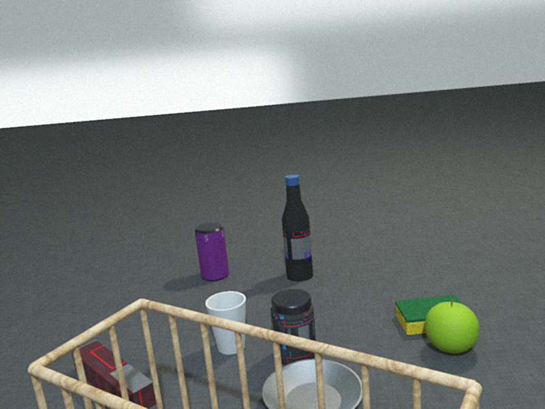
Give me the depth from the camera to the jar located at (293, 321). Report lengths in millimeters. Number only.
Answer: 780
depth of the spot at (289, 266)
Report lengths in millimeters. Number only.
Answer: 1105
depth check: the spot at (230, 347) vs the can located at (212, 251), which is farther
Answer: can located at (212, 251)
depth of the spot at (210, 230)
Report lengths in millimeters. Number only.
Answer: 1116
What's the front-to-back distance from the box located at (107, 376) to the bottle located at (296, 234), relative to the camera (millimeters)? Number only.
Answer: 314
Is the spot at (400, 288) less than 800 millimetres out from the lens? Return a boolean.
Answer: false
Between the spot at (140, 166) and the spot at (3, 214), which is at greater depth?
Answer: spot at (140, 166)
